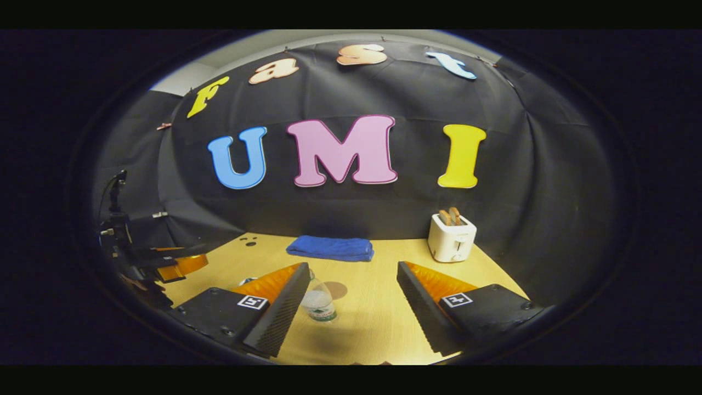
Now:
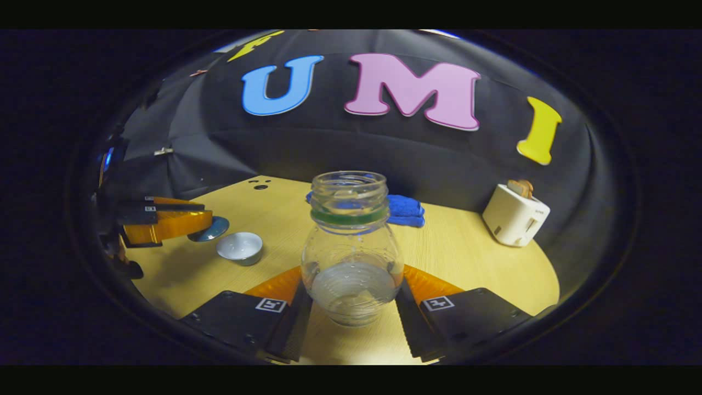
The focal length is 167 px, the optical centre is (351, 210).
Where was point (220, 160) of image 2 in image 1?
[211, 222]
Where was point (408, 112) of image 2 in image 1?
[339, 179]
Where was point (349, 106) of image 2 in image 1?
[297, 181]
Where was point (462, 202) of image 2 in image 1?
[406, 234]
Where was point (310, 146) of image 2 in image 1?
[278, 211]
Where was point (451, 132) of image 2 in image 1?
[377, 186]
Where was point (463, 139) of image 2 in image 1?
[389, 188]
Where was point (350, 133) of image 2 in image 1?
[303, 200]
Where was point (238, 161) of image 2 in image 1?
[226, 222]
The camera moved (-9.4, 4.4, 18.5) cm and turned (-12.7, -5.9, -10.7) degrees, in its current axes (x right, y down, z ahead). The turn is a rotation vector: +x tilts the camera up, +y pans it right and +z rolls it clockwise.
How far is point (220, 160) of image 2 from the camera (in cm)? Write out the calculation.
Match in image 1: (211, 222)
Lens distortion: too large to triangulate
Depth ~ 51.7 cm
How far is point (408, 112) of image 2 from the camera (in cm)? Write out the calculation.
Match in image 1: (339, 179)
Lens distortion: too large to triangulate
Depth ~ 34.0 cm
